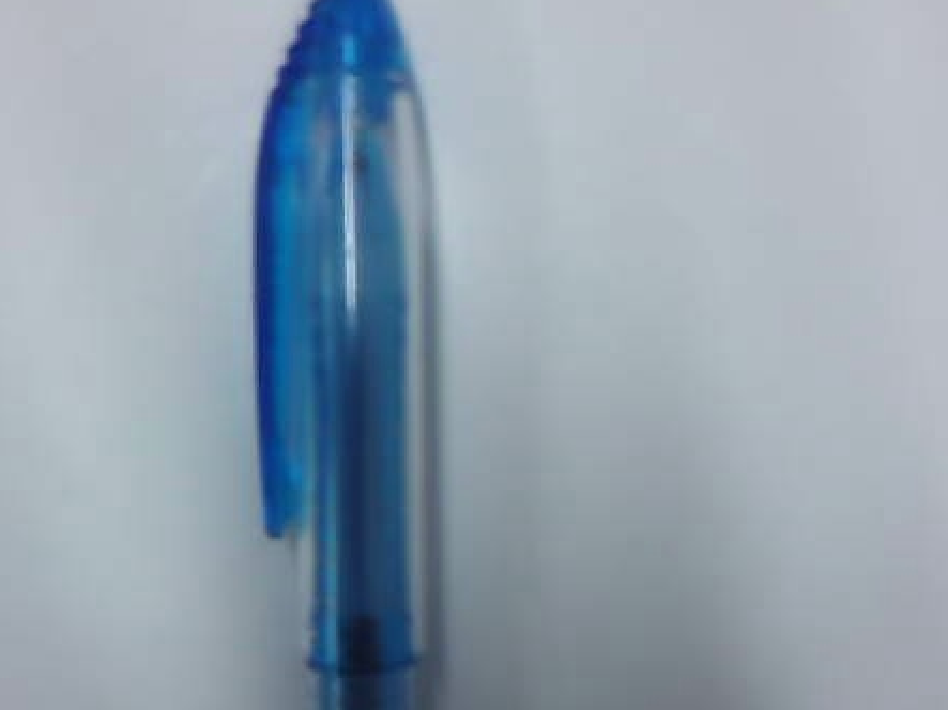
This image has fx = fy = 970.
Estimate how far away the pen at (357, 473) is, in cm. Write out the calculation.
Real size ≈ 1.6 cm
Edge pixels: (262, 473), (426, 473)
Apparent size = 426 - 262 = 164 px
Distance from the camera = focal length × real size / apparent size = 970 × 1.6 / 164 = 9.5 cm
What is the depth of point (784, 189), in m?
0.093
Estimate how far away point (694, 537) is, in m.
0.097
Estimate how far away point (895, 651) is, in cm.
9.7
